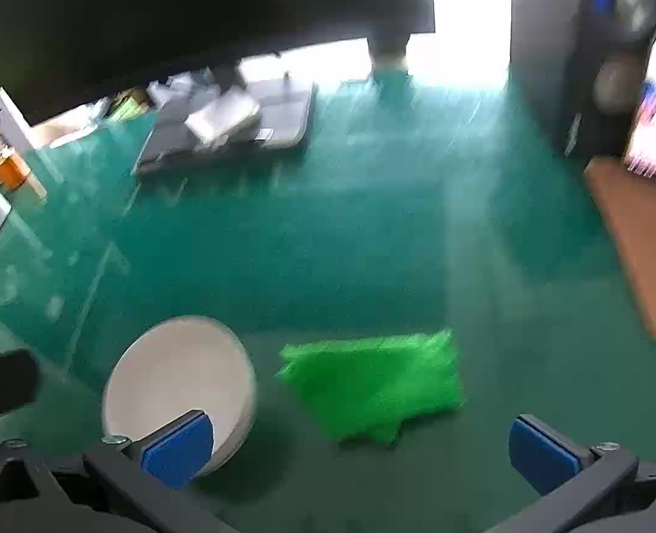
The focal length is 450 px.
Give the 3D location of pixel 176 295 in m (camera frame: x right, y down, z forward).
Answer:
(-0.132, 0.024, 0.382)

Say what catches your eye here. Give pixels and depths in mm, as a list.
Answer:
- bowl (175, 383): 296 mm
- cloth (374, 383): 282 mm

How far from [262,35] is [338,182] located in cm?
17.1

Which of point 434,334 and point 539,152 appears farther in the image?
point 539,152

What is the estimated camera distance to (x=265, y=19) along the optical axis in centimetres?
39.2

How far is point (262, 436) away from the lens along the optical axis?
0.29 metres

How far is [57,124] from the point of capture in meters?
1.37

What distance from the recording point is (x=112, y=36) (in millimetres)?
403

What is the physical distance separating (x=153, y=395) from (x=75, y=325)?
0.16 meters

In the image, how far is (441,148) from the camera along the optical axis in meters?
0.43

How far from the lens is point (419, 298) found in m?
0.33

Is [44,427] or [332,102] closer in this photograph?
[44,427]

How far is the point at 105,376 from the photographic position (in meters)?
0.34

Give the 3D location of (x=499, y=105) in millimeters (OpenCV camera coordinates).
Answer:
(190, -186, 463)

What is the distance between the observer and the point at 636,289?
289 millimetres

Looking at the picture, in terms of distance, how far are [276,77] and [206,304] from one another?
1.135 ft

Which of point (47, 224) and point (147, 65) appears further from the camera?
point (47, 224)

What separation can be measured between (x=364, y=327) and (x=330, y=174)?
6.92 inches
